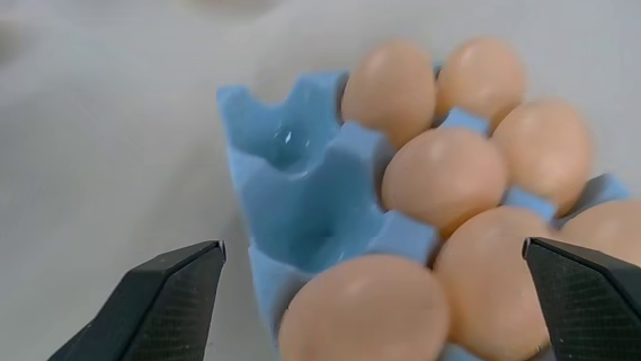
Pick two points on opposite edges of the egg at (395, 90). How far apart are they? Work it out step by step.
Real size ≈ 3.7 cm
Opposite edges: (354, 68), (433, 111)
Size in pixels = √((433 - 354)² + (111 - 68)²) = 90 px
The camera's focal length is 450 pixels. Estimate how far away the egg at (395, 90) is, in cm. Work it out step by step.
Distance from the camera = focal length × real size / size in pixels = 450 × 3.7 / 90 = 18.5 cm
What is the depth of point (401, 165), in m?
0.158
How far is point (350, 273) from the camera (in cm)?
12.0
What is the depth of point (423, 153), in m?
0.154
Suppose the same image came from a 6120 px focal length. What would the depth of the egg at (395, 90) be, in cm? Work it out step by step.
Distance from the camera = focal length × real size / size in pixels = 6120 × 3.7 / 90 = 251.6 cm
